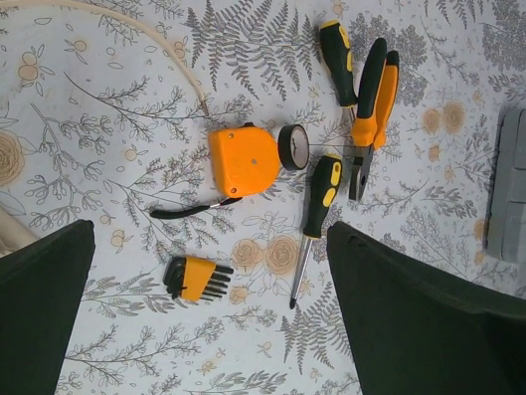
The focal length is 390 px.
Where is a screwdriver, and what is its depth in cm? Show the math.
Pixel: (327, 174)
Opposite edges: (291, 295), (332, 157)
Size in the image = sqrt((332 - 291)^2 + (295 - 157)^2) = 144 px
True size ≈ 14.3 cm
Distance = focal length * true size / size in the image = 390 * 14.3 / 144 = 38.7 cm
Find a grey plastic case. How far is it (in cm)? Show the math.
Pixel: (510, 228)
Opposite edges: (510, 110), (510, 262)
Size in the image = 262 - 110 = 152 px
True size ≈ 20.6 cm
Distance = focal length * true size / size in the image = 390 * 20.6 / 152 = 52.9 cm
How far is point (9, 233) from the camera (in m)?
0.264
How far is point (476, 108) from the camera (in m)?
0.490
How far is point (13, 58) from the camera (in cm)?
26.9
